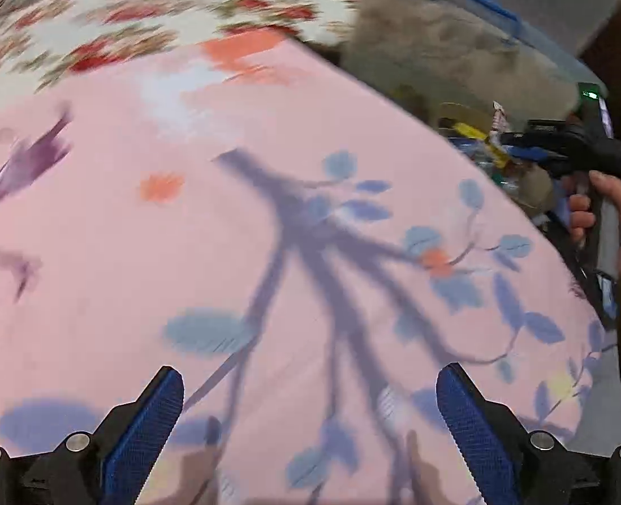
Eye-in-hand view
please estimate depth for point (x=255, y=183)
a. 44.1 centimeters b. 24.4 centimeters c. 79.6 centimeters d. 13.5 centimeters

b

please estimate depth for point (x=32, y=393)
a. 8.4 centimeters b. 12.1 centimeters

b

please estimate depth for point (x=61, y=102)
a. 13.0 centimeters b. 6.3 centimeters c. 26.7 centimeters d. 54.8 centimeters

c

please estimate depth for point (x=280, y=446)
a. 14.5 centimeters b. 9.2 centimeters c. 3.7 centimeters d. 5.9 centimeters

a

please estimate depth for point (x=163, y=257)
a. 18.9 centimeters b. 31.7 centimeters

a

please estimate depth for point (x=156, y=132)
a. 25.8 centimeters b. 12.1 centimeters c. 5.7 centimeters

a

